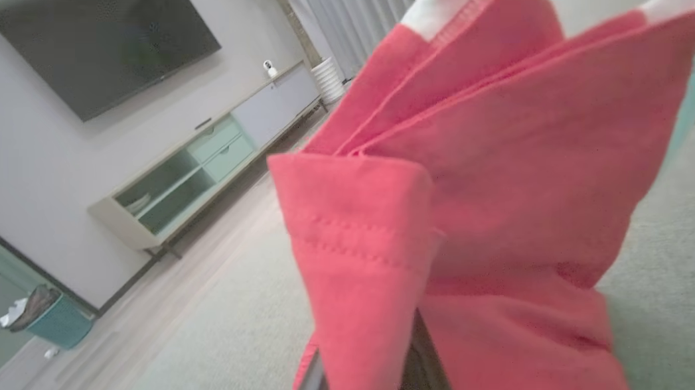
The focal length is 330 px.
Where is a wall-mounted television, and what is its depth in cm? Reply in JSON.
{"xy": [93, 38], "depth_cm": 188.8}
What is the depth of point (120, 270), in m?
1.963
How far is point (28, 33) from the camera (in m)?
1.641
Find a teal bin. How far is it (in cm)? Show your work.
Pixel: (58, 318)
Endpoints: (40, 337), (57, 289)
Apparent size = sqrt((57 - 40)**2 + (337 - 289)**2) = 51 px
Real size ~ 25.6 cm
Depth = focal length * real size / apparent size = 330 * 25.6 / 51 = 165.6 cm
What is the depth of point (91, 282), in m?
1.853
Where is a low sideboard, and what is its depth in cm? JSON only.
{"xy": [207, 171], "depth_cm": 213.3}
